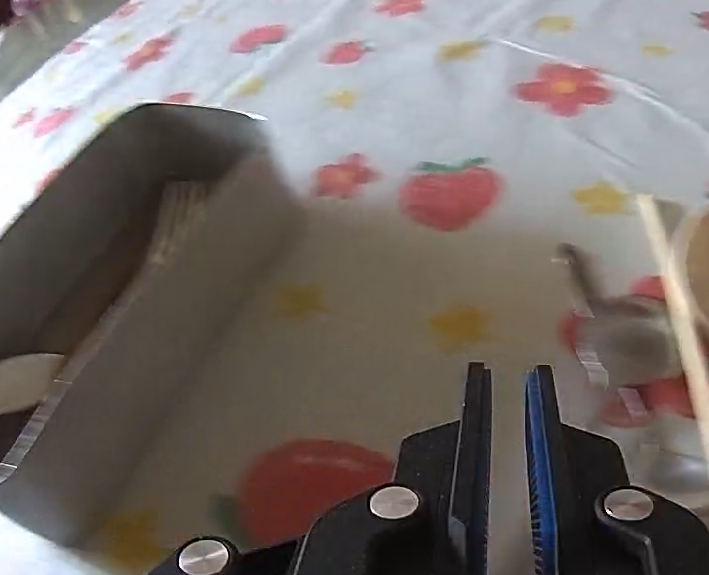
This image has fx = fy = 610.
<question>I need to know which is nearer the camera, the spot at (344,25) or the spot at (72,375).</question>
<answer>The spot at (72,375), it seems.</answer>
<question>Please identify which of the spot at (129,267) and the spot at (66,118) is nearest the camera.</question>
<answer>The spot at (129,267).</answer>
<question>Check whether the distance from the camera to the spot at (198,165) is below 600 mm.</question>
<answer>yes</answer>
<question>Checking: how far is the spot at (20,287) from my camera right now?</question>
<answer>291 mm from the camera.</answer>
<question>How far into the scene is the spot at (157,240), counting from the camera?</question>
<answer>The camera is 318 mm from the spot at (157,240).</answer>
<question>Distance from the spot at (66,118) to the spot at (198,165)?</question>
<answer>235 mm or so.</answer>
